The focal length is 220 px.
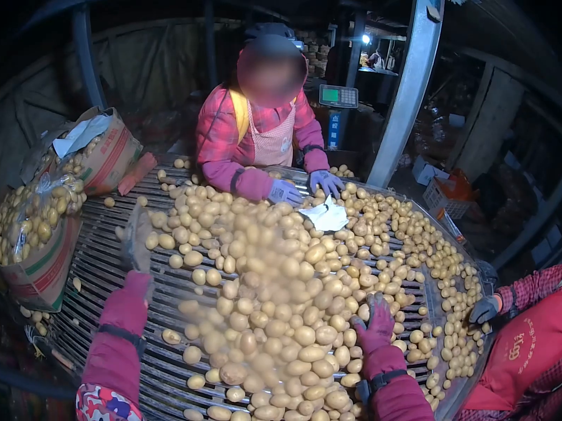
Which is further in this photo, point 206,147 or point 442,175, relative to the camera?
point 442,175

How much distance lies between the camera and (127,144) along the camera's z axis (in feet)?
2.447

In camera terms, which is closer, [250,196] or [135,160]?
[250,196]

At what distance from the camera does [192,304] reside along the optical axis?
49.4cm

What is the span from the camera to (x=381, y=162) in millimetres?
806

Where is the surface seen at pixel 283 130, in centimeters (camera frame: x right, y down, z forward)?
(0.9, -28.2, 72.2)

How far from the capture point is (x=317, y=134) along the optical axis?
2.806ft

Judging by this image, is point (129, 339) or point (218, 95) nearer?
point (129, 339)

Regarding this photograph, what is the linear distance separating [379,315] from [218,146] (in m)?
0.676

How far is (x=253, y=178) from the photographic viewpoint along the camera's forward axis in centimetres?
68.0

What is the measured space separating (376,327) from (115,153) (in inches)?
42.08

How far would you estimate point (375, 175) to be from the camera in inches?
33.62

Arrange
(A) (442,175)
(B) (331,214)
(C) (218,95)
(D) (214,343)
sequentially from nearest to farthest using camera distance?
(D) (214,343), (C) (218,95), (B) (331,214), (A) (442,175)

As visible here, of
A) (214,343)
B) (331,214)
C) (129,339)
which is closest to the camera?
(129,339)

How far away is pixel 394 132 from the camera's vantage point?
696 mm

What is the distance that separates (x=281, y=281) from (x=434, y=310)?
55.6 centimetres

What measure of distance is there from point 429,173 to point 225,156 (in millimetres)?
2147

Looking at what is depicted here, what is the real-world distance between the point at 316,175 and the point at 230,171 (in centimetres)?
32.3

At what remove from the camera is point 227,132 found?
0.635 meters

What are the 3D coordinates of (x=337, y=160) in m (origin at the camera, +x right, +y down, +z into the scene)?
(0.332, -0.298, 1.223)

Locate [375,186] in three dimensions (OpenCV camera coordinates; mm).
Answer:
(411, -111, 883)

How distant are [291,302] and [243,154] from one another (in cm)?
54.6

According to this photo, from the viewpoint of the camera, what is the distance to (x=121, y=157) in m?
0.719
